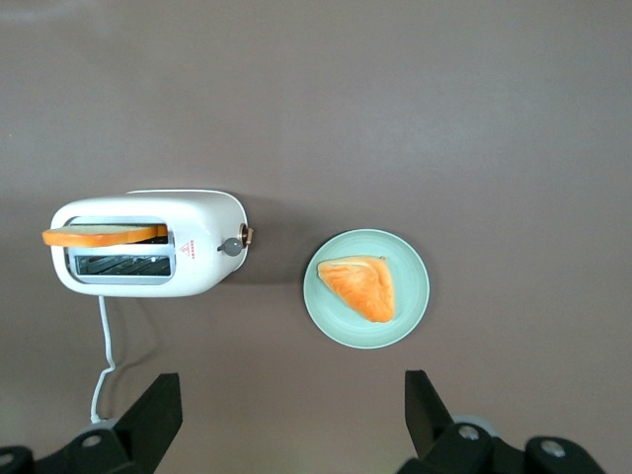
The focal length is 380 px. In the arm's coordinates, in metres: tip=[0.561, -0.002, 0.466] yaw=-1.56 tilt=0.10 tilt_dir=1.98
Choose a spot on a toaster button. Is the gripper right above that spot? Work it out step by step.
Toaster button: at (232, 246)
Going straight down, the gripper lands at: (341, 222)
Error right in the image: about -0.135 m
Error up in the image: about -0.012 m
Image right, in the arm's axes = (cos(yaw), sin(yaw)) = (cos(-1.56), sin(-1.56)) = (0.011, -1.000)
Image up, in the arm's axes = (-sin(yaw), cos(yaw)) = (1.000, 0.011)
Move = error right * image right + error up * image up = -0.135 * (0.011, -1.000) + (-0.012) * (1.000, 0.011) = (-0.013, 0.135) m
New position = tip + move = (0.561, -0.002) + (-0.013, 0.135) = (0.548, 0.133) m
Length of the move = sqrt((-0.013)^2 + 0.135^2) = 0.136 m
Lined up (within 0.02 m)? 0.136 >= 0.02, so no
